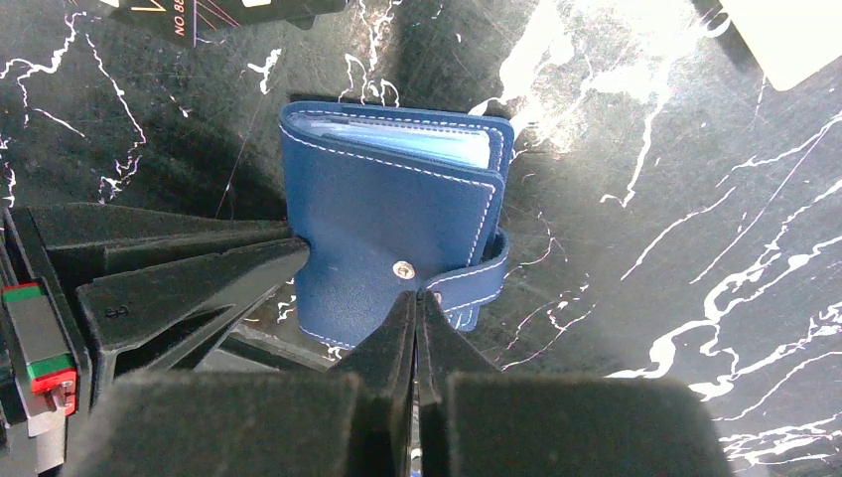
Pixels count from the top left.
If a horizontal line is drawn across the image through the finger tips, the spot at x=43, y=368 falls below it.
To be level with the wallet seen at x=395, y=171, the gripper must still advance 2.6 centimetres.
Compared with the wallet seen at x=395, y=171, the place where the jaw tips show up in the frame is lower.
